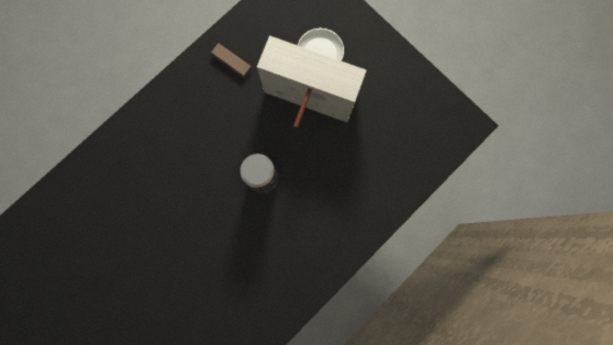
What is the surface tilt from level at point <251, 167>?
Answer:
About 1 degree.
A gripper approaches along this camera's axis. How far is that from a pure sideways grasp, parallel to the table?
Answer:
About 83 degrees.
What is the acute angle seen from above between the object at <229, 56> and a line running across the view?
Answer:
About 36 degrees.
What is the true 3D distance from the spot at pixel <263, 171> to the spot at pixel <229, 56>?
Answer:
About 10.5 inches.
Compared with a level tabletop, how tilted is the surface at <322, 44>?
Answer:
About 1 degree.
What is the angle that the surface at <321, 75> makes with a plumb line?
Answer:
About 90 degrees.
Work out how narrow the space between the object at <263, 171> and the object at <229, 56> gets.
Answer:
About 6.6 inches.
